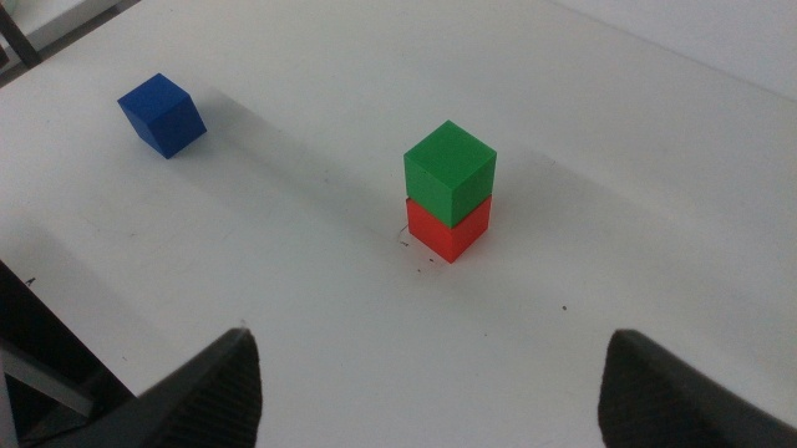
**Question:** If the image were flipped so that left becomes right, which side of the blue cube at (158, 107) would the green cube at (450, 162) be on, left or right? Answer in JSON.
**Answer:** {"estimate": "left"}

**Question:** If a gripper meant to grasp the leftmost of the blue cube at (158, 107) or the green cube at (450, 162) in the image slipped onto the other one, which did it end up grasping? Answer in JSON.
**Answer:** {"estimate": "the green cube"}

